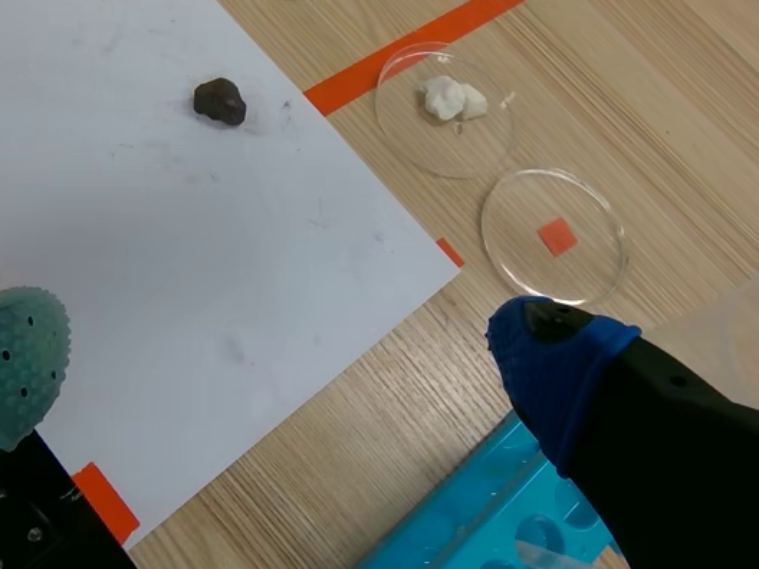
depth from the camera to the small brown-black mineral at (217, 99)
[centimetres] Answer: The depth is 30 cm.
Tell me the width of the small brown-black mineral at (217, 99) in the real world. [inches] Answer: Best guess: 1 in.
